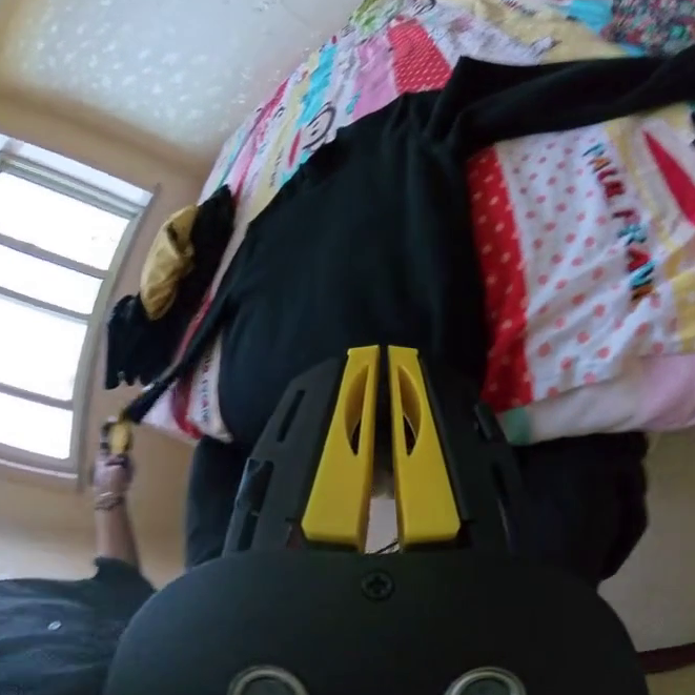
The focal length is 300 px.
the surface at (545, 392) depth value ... 16 centimeters
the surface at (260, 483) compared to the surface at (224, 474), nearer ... the surface at (260, 483)
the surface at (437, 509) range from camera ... 6 centimeters
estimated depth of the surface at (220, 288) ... 57 centimeters
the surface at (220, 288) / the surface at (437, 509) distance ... 60 centimeters
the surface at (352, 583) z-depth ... 4 centimeters
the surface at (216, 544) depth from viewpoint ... 40 centimeters
